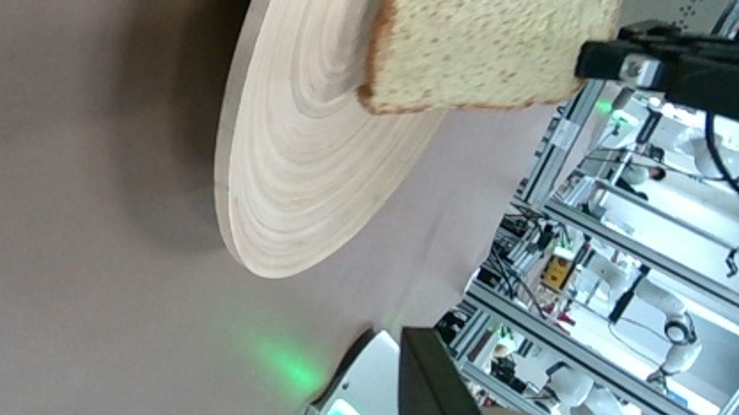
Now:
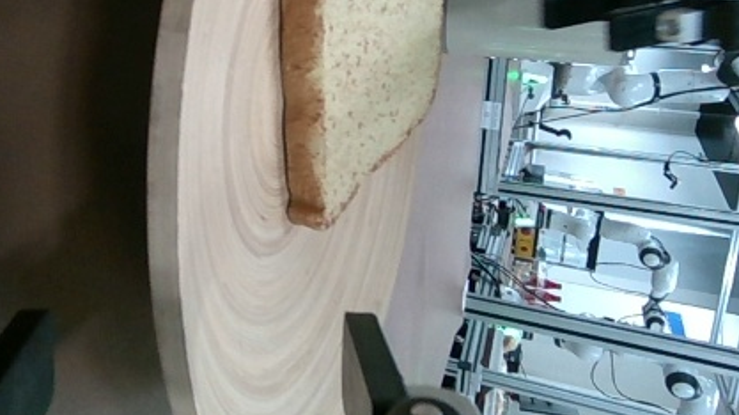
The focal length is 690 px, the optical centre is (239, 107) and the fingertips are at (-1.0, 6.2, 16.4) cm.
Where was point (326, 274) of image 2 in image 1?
[346, 155]
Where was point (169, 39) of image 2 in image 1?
out of view
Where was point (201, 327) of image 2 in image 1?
[247, 124]
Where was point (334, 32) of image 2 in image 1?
out of view
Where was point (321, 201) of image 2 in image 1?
[373, 88]
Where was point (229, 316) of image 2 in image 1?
[266, 134]
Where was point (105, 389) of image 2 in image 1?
[174, 157]
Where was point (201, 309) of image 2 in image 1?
[251, 113]
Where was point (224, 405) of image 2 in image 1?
[245, 183]
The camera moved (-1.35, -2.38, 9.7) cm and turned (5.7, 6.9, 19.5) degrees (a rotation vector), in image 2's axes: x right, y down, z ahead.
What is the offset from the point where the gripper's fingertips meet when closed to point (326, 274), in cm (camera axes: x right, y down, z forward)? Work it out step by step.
Match in image 1: (346, 155)
Lens distortion: small
Corrected for the turn = (346, 155) rotated by (-5.7, -6.9, -19.5) degrees = (286, 198)
Disparity in y = 198 - 274 = -76 px
Pixels from centre = 198 - 107 = 91 px
Depth = (focal length * move down - pixels from centre * move ahead) / disparity = (690 * (-2.38) - 91 * 9.7) / (-76) = (-1642.2 - 882.7) / (-76) = -2524.9 / (-76) = 33.2 cm
Right of the camera = (x - centre x) * depth / focal length = (326 - 239) * 33.2 / 690 = 4.2 cm
Down from the camera = (y - centre y) * depth / focal length = (274 - 107) * 33.2 / 690 = 8.0 cm
From the fingertips = (right, down, depth) - fingertips = (4.2, 8.0, 33.2) - (-1.0, 6.2, 16.4) = (5.2, 1.8, 16.8) cm
Between the fingers? no
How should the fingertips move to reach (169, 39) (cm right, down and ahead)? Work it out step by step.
Match in image 1: out of view, so can't triangulate
Depth by eye ≈ 14.4 cm
Right of the camera = (x - centre x) * depth / focal length = (169 - 239) * 14.4 / 690 = -1.5 cm
Down from the camera = (y - centre y) * depth / focal length = (39 - 107) * 14.4 / 690 = -1.4 cm
From the fingertips = (right, down, depth) - fingertips = (-1.5, -1.4, 14.4) - (-1.0, 6.2, 16.4) = (-0.5, -7.6, -2.0) cm
Between the fingers? no
